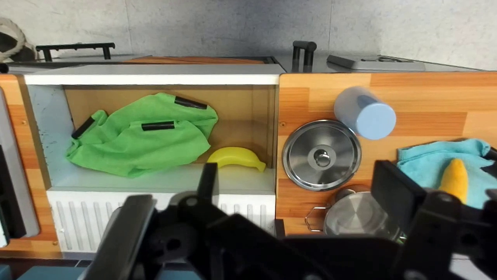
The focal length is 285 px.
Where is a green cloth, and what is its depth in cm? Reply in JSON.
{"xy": [143, 147], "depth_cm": 44.9}
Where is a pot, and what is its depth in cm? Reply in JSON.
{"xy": [355, 211], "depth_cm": 37.0}
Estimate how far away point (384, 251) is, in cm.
8.1
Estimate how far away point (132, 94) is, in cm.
45.3
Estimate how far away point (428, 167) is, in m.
0.356
